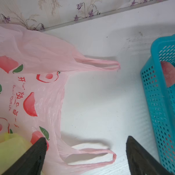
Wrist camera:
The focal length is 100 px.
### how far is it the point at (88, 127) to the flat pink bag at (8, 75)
around 24.9 cm

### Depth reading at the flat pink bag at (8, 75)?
around 25.8 cm

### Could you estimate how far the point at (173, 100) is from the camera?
around 30.6 cm

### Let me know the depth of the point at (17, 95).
around 26.0 cm

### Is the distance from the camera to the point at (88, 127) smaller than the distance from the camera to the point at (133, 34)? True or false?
true

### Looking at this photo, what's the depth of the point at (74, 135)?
around 26.7 cm

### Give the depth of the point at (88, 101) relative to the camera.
around 28.6 cm

